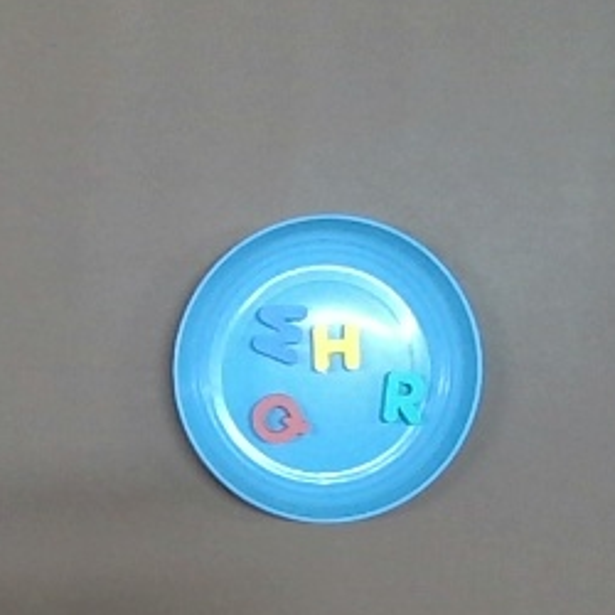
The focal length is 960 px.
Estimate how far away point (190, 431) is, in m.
0.618
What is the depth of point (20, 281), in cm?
63.5
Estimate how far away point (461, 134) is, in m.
0.619
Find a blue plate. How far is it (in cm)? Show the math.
Location: (325, 367)
Opposite edges: (173, 367), (480, 367)
Size in the image = 480 - 173 = 307 px
True size: about 19.8 cm
Distance = focal length * true size / size in the image = 960 * 19.8 / 307 = 61.9 cm
